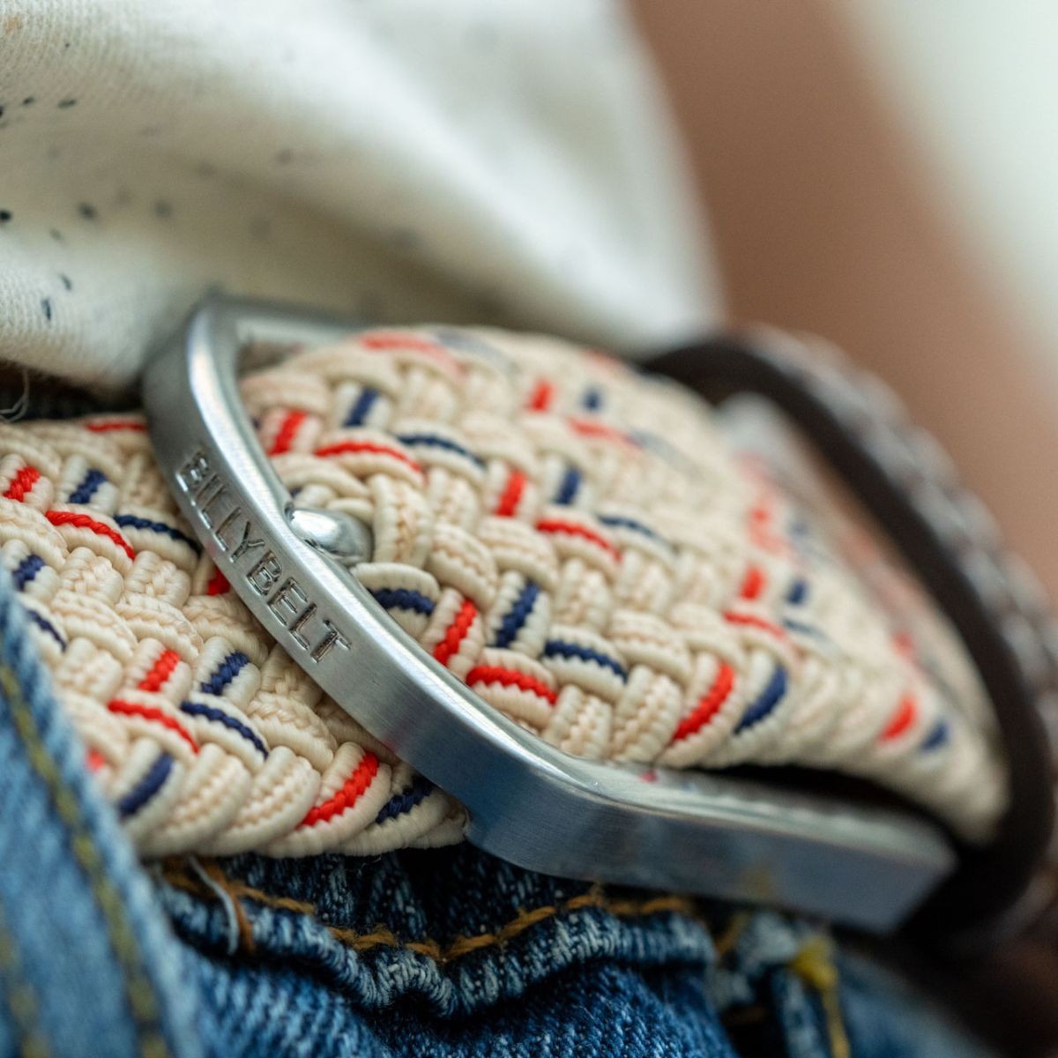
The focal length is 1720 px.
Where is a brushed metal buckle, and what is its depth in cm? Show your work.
Position in the image: (467, 729)
Opposite edges: (144, 392), (893, 926)
Size in pixels = √((893 − 144)² + (926 − 392)²) = 920 px
True size ≈ 4.9 cm
Distance = focal length × true size ÷ size in pixels = 1720 × 4.9 ÷ 920 = 9.2 cm
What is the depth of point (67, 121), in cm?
9.9
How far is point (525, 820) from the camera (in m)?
0.089
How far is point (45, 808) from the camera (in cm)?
7.8
